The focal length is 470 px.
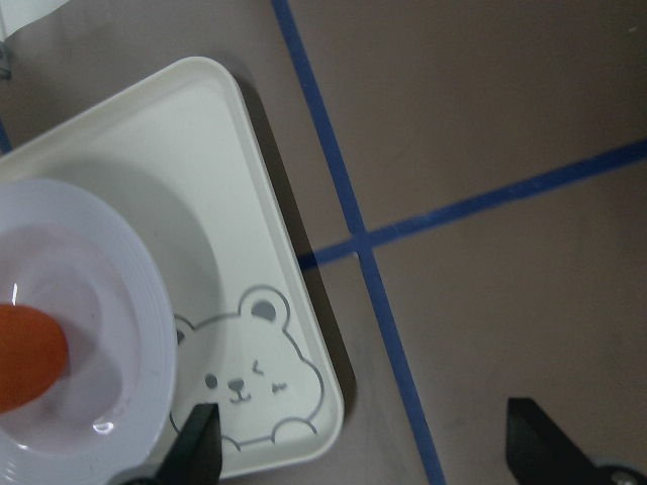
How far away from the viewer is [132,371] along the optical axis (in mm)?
330

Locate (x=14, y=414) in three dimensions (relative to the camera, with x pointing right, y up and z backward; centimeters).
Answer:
(-24.0, -13.3, -36.1)

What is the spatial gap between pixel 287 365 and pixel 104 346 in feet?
0.461

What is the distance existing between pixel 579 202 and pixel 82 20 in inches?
13.54

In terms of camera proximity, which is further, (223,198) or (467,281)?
(223,198)

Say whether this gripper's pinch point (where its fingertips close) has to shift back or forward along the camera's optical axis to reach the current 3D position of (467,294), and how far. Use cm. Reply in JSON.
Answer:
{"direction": "forward", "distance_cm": 10.4}

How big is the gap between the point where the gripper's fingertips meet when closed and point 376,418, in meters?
0.133

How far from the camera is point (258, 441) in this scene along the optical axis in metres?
0.304

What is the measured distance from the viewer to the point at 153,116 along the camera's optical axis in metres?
0.316

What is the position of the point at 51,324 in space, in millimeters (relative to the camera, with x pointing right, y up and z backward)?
(-195, -59, -333)

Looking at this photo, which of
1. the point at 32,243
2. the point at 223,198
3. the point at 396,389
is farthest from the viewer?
the point at 32,243

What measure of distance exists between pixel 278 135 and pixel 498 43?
0.135 meters

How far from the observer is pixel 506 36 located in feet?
0.823

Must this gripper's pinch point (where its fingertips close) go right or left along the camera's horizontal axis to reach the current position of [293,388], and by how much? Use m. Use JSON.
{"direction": "left", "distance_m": 0.032}

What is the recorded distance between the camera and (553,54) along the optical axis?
0.802ft

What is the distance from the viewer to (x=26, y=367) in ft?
0.996

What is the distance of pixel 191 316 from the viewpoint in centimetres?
31.5

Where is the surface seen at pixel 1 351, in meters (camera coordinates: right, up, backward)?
(-0.201, -0.068, -0.290)

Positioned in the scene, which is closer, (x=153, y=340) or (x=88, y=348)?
(x=153, y=340)

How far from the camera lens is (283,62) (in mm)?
288

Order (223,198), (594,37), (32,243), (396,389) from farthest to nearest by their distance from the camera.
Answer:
(32,243) > (223,198) > (396,389) > (594,37)

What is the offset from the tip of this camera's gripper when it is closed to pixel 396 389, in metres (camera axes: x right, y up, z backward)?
(0.030, -0.029, -0.118)

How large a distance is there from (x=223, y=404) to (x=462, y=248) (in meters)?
0.184

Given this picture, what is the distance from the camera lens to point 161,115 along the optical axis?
0.314 meters

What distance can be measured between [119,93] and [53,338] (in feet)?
0.578

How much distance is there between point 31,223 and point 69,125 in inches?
2.86
